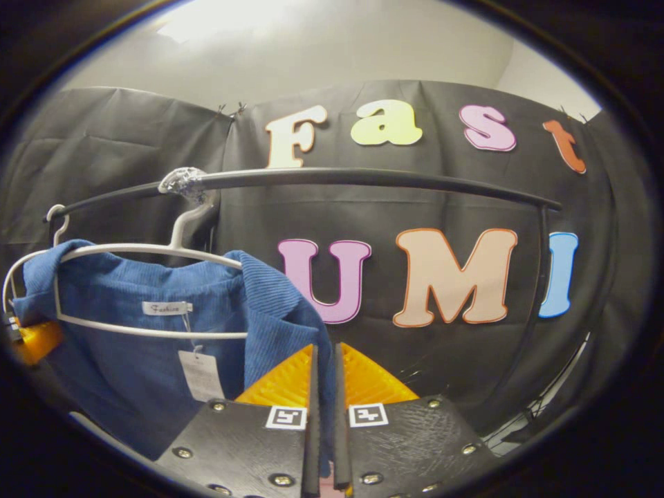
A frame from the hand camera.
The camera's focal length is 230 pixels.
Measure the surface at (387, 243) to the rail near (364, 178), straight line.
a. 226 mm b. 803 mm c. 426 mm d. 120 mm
c
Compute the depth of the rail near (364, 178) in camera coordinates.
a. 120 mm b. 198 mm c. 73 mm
b
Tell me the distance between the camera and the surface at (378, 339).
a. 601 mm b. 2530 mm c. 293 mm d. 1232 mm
a
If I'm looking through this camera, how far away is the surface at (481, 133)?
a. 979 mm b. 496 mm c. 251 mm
b
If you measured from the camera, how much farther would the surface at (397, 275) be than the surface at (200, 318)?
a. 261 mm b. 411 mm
b
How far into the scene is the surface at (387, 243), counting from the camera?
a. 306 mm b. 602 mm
b
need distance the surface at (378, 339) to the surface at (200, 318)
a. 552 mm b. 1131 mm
a
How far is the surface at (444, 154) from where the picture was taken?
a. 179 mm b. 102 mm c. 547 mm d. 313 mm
c
